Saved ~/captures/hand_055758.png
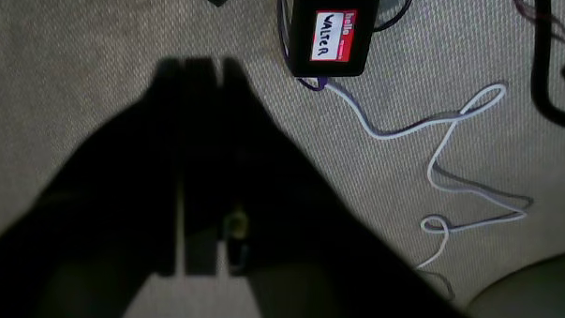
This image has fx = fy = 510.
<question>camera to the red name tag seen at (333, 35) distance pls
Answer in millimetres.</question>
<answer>Approx. 675 millimeters</answer>
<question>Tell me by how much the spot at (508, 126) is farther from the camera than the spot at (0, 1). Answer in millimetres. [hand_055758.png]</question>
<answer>Approx. 371 millimeters</answer>
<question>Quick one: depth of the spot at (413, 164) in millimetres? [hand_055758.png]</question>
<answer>Approx. 1040 millimeters</answer>
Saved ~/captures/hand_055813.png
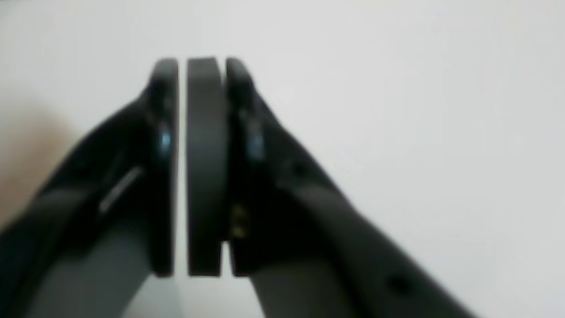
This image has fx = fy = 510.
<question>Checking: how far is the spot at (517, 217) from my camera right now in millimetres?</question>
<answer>Approx. 198 millimeters</answer>
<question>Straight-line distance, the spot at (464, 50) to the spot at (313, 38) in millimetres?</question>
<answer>Approx. 60 millimeters</answer>
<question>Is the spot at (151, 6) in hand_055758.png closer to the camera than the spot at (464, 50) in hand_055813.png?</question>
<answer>No</answer>
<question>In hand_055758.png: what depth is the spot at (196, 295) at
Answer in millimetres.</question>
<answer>Approx. 1138 millimeters</answer>
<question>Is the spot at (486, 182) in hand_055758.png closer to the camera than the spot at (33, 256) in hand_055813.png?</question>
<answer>No</answer>
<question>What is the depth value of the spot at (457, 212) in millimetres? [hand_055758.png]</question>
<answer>Approx. 1176 millimeters</answer>
